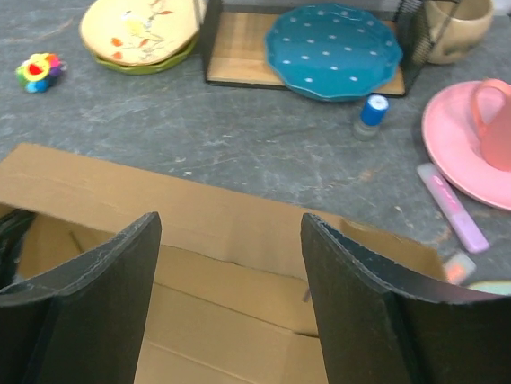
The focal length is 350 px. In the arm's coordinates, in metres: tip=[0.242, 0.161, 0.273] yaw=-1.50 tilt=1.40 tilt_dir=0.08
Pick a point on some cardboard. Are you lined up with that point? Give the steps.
Cardboard: pixel (231, 324)
Going straight down, the gripper lands at: (245, 315)
Error right in the image ≈ -0.015 m
Error up in the image ≈ -0.008 m
Image right, in the arm's axes = (cos(yaw), sin(yaw)) = (cos(-1.50), sin(-1.50)) = (0.071, -0.997)
Image up, in the arm's axes = (-sin(yaw), cos(yaw)) = (0.997, 0.071)
Move = error right × image right + error up × image up = -0.015 × (0.071, -0.997) + (-0.008) × (0.997, 0.071) = (-0.009, 0.014) m
Goal = tip + move = (0.242, 0.161) + (-0.009, 0.014) = (0.233, 0.175) m
Distance to move = √((-0.009)² + 0.014²) = 0.017 m
Lined up (within 0.02 m)? 0.017 < 0.02, so yes
